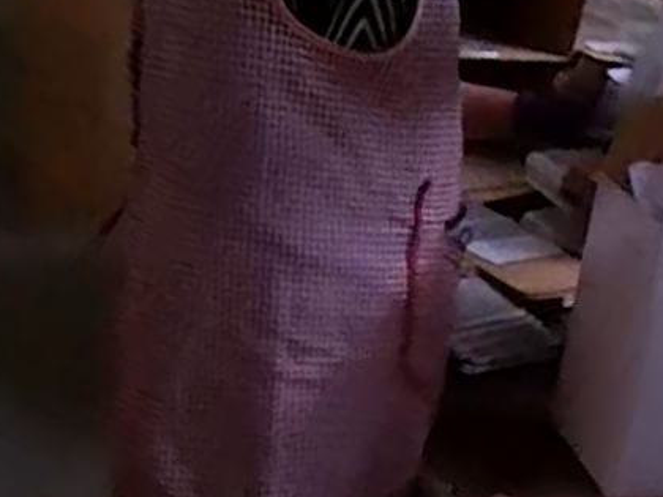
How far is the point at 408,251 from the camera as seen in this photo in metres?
0.85

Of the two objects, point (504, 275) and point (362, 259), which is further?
point (504, 275)

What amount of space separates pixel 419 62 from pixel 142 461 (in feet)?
1.25

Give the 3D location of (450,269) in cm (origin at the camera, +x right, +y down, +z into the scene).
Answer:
(10.0, 1.7, 88.5)

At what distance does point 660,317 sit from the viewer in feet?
2.64

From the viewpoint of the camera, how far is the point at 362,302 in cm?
83.8

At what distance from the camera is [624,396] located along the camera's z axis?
84.6cm

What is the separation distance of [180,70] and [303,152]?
0.355 ft

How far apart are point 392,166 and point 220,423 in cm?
24.1

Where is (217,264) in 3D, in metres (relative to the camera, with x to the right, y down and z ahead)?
(-0.087, 0.012, 0.808)

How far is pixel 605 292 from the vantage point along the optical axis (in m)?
0.88

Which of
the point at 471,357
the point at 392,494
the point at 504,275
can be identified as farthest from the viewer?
the point at 504,275

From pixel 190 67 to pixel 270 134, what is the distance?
7.8 cm

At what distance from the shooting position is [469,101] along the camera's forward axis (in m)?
1.09

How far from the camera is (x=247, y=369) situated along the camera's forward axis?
82.2cm

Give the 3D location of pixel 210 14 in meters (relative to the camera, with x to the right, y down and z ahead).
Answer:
(-0.087, -0.169, 0.773)

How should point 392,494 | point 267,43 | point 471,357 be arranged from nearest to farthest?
point 267,43, point 392,494, point 471,357

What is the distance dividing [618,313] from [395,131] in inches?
9.36

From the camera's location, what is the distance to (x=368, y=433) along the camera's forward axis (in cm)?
86.9

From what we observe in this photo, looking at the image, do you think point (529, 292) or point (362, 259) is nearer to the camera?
point (362, 259)

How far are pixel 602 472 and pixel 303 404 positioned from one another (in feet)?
0.87

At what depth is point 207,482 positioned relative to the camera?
0.83 meters
